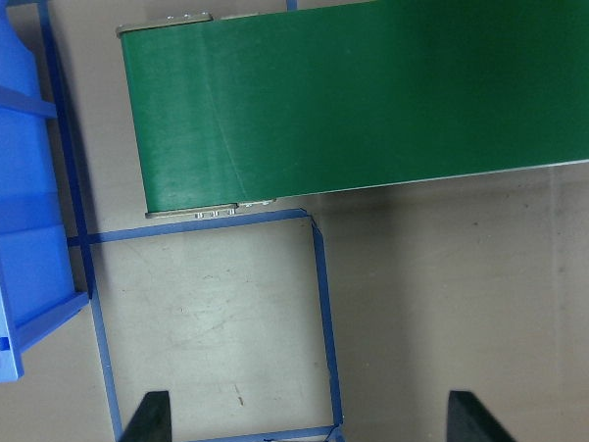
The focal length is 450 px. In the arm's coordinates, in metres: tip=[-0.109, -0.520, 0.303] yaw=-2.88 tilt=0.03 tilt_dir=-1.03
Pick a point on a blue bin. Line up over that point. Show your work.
Blue bin: at (17, 298)
Going straight down, the gripper lands at: (294, 266)
Gap right in the image ≈ -0.226 m
Gap up in the image ≈ -0.006 m
Image right, in the arm's axes = (cos(yaw), sin(yaw)) = (cos(-2.88), sin(-2.88)) = (-0.966, -0.259)
Image up, in the arm's axes = (-sin(yaw), cos(yaw)) = (0.259, -0.966)
Move = gap right · image right + gap up · image up = -0.226 · (-0.966, -0.259) + (-0.006) · (0.259, -0.966) = (0.217, 0.064) m
Goal = tip + move = (-0.109, -0.520) + (0.217, 0.064) = (0.108, -0.456) m
Distance to move = √(0.217² + 0.064²) = 0.226 m
Lined up before moving (within 0.02 m)? 0.226 ≥ 0.02, so no
